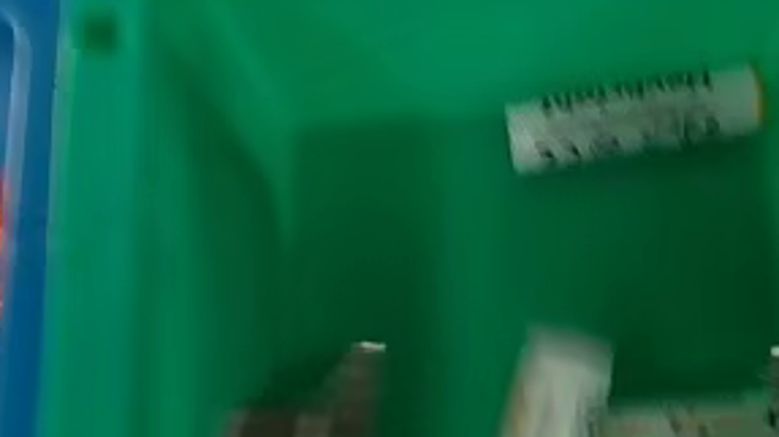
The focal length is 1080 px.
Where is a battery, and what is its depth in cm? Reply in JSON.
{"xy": [560, 389], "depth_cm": 19.2}
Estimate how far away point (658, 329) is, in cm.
20.7
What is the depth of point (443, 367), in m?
0.209
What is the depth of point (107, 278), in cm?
14.3
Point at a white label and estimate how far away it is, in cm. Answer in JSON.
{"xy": [633, 118], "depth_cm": 21.6}
